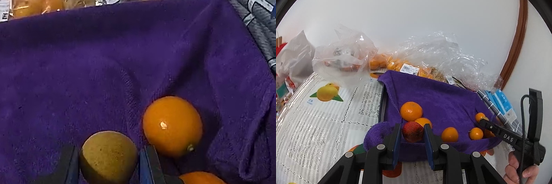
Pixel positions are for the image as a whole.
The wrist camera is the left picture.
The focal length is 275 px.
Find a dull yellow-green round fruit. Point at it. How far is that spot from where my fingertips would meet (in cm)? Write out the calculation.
Where the fingertips would meet: at (111, 160), depth ≈ 12.9 cm
Dull yellow-green round fruit: at (109, 166), depth ≈ 11.2 cm
Ahead = object depth − fingertip depth = 11.2 − 12.9 = -1.7 cm
Right of the fingertips ≈ -0.1 cm
Down from the fingertips ≈ -0.2 cm
Total distance = √(ahead² + right² + down²) = √((-1.7)² + (-0.1)² + (-0.2)²) = 1.7 cm
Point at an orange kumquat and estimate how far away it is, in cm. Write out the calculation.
Position in the image: (173, 126)
Opposite edges: (149, 105), (195, 146)
Apparent span = √((195 − 149)² + (146 − 105)²) = 62 px
Physical span ≈ 3.4 cm
Depth = focal length × physical span / apparent span = 275 × 3.4 / 62 = 15.1 cm
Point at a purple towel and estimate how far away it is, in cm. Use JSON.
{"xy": [86, 75], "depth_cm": 22.0}
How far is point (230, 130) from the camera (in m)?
0.147
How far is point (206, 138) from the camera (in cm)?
15.5
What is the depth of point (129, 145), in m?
0.120
